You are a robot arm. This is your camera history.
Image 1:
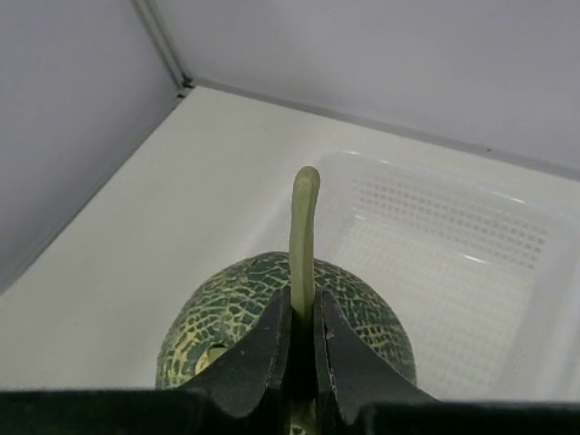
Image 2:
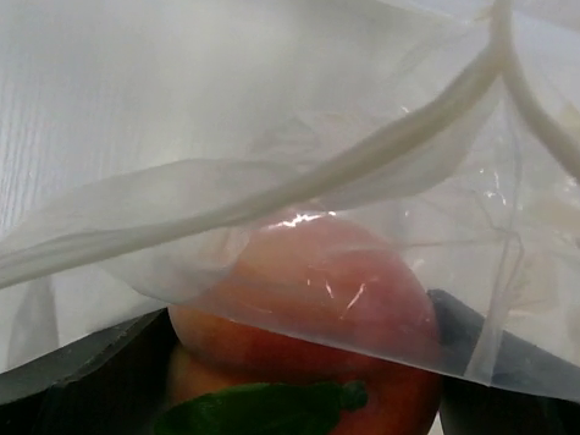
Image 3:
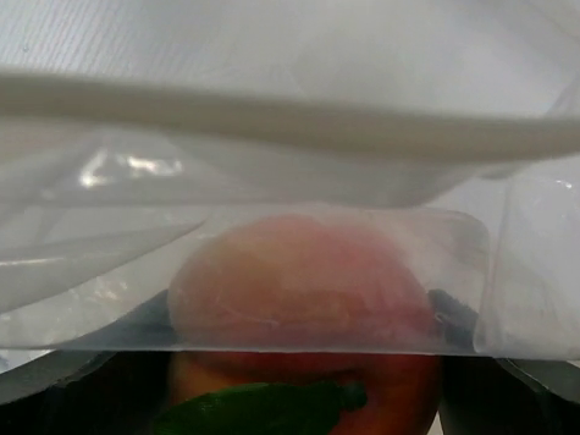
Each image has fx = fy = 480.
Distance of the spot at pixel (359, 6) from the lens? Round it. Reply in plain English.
It's roughly 26 centimeters from the lens.
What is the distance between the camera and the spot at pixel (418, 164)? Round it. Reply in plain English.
Estimated at 28 centimeters.
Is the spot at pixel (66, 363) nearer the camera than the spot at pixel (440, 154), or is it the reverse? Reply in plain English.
Closer: the spot at pixel (66, 363)
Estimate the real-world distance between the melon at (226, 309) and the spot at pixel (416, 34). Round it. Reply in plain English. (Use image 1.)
Approximately 55 centimeters.
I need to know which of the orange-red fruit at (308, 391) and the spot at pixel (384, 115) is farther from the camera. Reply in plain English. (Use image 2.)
The spot at pixel (384, 115), by depth.
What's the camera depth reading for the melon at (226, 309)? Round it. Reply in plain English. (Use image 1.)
About 19 centimeters.
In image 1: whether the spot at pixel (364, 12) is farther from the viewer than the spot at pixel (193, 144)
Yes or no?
no
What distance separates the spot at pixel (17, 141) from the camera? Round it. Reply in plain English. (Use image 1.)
Maybe 77 centimeters.
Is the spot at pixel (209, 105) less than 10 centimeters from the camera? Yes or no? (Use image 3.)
no
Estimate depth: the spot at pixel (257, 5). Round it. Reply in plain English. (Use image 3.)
About 26 centimeters.
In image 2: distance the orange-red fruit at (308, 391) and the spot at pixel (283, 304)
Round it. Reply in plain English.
About 2 centimeters apart.
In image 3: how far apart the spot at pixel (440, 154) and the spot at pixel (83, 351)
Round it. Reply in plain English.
Looks like 23 centimeters.
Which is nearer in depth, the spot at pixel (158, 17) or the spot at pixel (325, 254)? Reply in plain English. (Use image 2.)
The spot at pixel (325, 254), it seems.
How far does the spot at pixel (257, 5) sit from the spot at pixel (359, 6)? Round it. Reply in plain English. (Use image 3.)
About 6 centimeters.
